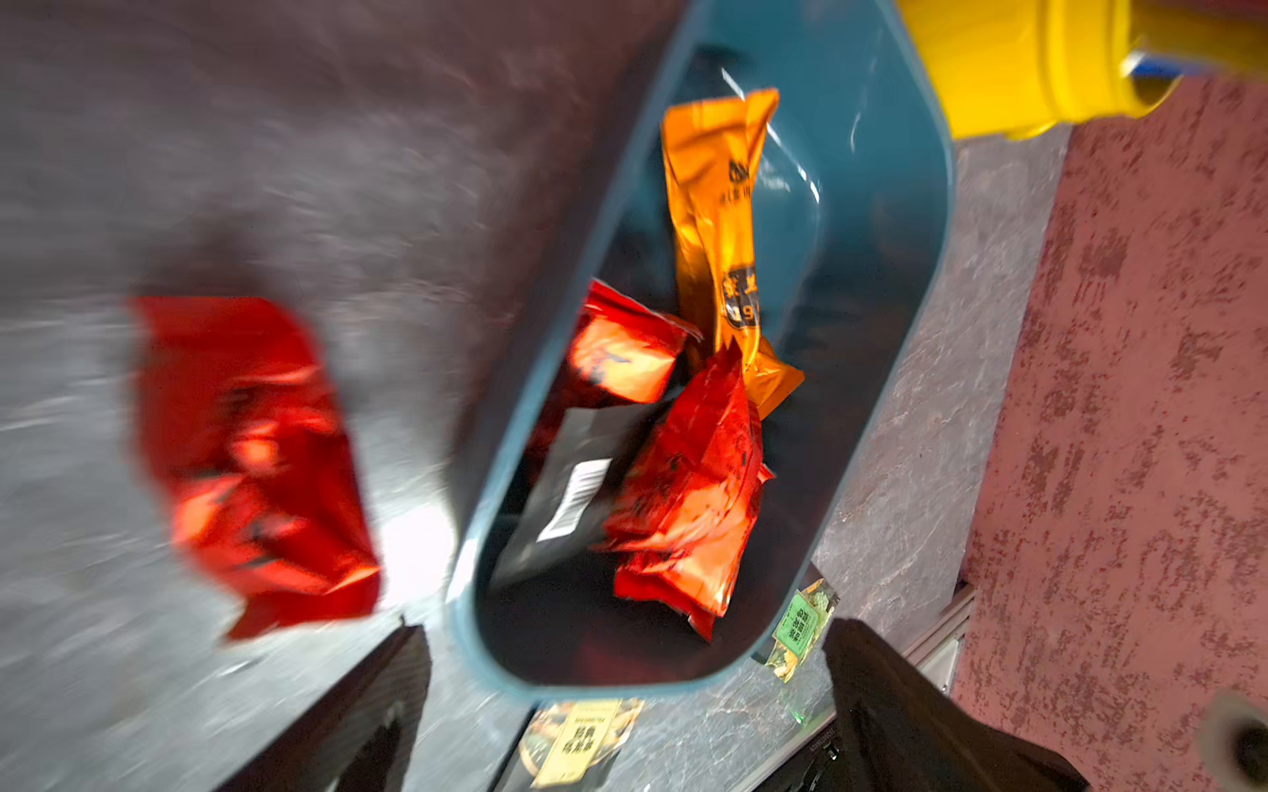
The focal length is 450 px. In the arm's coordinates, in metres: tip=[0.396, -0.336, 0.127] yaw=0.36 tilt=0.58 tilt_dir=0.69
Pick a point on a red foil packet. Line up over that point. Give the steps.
Red foil packet: at (240, 427)
Spot straight below the gripper: (528, 508)
Error right in the picture ~ -0.067 m
Error up in the picture ~ 0.037 m
Picture right, in the arm's axes = (cos(yaw), sin(yaw)) = (cos(0.36), sin(0.36)) = (0.936, 0.352)
Picture up, in the arm's axes = (-sin(yaw), cos(yaw)) = (-0.352, 0.936)
Move = error right * picture right + error up * picture up = -0.067 * (0.936, 0.352) + 0.037 * (-0.352, 0.936) = (-0.076, 0.011) m
Goal = tip + move = (0.396, -0.336) + (-0.076, 0.011) = (0.320, -0.325) m
Length of the move = sqrt((-0.076)**2 + 0.011**2) = 0.077 m
Lined up before the move (within 0.02 m)? 0.077 >= 0.02, so no
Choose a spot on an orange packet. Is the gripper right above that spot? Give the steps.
Orange packet: at (710, 133)
Spot straight below the gripper: (528, 508)
Error right in the picture ~ 0.083 m
Error up in the picture ~ 0.114 m
Picture right, in the arm's axes = (cos(yaw), sin(yaw)) = (cos(0.36), sin(0.36)) = (0.936, 0.352)
Picture up, in the arm's axes = (-sin(yaw), cos(yaw)) = (-0.352, 0.936)
Move = error right * picture right + error up * picture up = 0.083 * (0.936, 0.352) + 0.114 * (-0.352, 0.936) = (0.038, 0.136) m
Goal = tip + move = (0.396, -0.336) + (0.038, 0.136) = (0.434, -0.200) m
Length of the move = sqrt(0.038**2 + 0.136**2) = 0.141 m
Lined up (within 0.02 m)? 0.141 >= 0.02, so no
